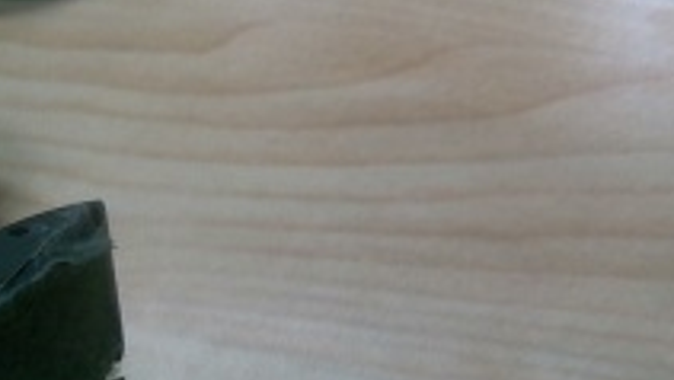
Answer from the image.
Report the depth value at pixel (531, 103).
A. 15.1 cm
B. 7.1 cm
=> A.
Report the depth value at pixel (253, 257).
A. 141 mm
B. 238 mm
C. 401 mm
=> A.
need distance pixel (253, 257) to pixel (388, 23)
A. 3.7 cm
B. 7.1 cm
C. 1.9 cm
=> B.
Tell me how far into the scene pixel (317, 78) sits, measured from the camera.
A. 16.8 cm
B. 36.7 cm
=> A.
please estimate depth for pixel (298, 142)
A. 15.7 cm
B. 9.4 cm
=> A.
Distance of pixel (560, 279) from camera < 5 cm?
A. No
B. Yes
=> A.
